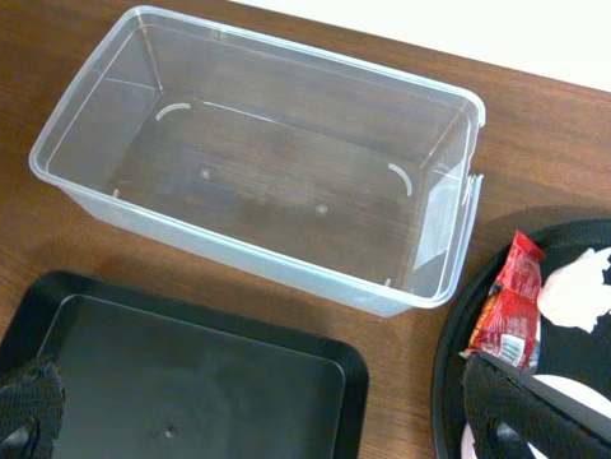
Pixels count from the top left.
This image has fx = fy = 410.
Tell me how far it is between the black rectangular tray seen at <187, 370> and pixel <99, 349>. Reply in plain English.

In the real scene, the black rectangular tray seen at <187, 370> and pixel <99, 349> are separated by 7.5 cm, point to point.

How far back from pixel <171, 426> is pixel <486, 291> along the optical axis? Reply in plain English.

Relative to the camera, pixel <486, 291> is deeper than pixel <171, 426> by 5.6 cm.

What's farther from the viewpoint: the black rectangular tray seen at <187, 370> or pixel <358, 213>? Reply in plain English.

In terms of distance to the camera, between the black rectangular tray seen at <187, 370> and pixel <358, 213> the larger belongs to pixel <358, 213>.

